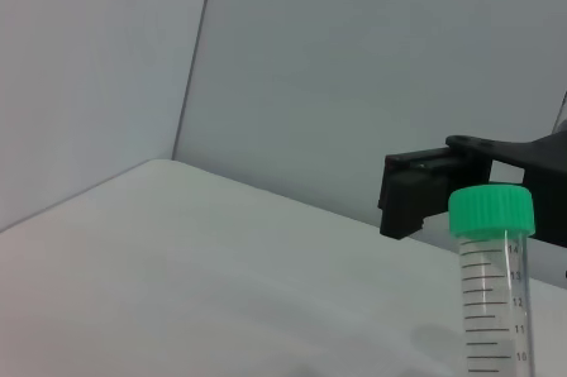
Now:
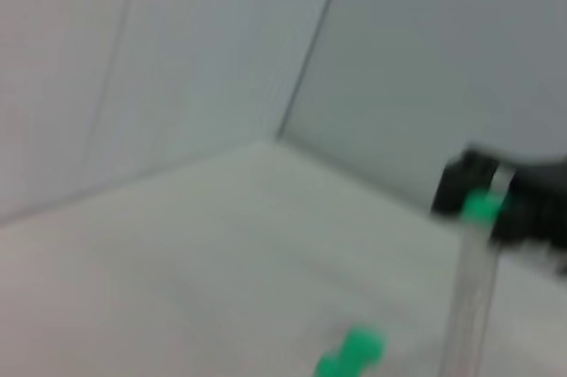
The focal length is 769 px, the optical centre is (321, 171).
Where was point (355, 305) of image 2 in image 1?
[295, 348]
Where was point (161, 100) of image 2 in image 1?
[13, 131]
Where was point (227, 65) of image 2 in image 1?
[95, 79]
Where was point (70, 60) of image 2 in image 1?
out of view
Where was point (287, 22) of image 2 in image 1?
[163, 21]
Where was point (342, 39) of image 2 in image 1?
[229, 37]
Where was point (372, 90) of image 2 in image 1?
[273, 90]
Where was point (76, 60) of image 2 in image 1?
out of view
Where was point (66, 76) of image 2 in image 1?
out of view
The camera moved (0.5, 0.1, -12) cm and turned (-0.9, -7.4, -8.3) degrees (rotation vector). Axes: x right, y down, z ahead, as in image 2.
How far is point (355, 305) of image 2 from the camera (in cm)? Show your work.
Same point in image 1: (295, 348)
Lens distortion: small
Without the rotation = (295, 348) rotated by (0.9, 7.4, 8.3) degrees = (370, 337)
Disparity in y = 337 - 305 = 32 px
Pixels from centre = 337 - 171 = 166 px
Depth = (focal length * move down - pixels from centre * move ahead) / disparity = (769 * 0.1 - 166 * (-12)) / 32 = (76.9 - (-1992)) / 32 = 2068.9 / 32 = 64.7 cm
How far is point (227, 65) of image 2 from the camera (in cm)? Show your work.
Same point in image 1: (95, 79)
Lens distortion: small
Without the rotation = (95, 79) rotated by (0.9, 7.4, 8.3) degrees = (215, 46)
Disparity in y = 46 - 65 = -19 px
Pixels from centre = 46 - 171 = -125 px
Depth = (focal length * move down - pixels from centre * move ahead) / disparity = (769 * 0.1 - (-125) * (-12)) / (-19) = (76.9 - 1500) / (-19) = -1423.1 / (-19) = 74.9 cm
